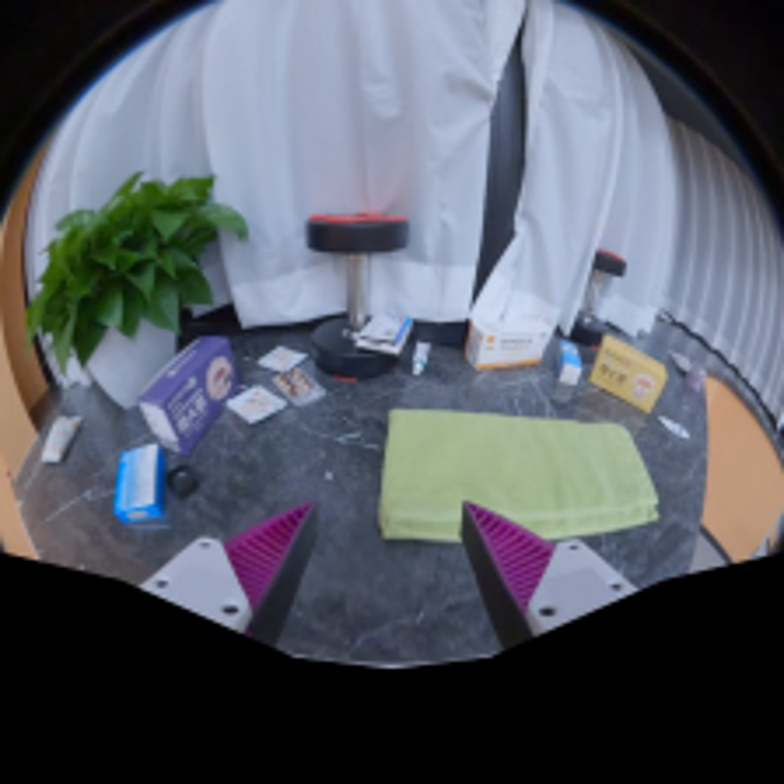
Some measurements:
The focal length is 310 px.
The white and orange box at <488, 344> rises 8 centimetres from the table.
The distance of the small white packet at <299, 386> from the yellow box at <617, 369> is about 62 centimetres.
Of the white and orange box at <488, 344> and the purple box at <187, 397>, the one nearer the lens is the purple box.
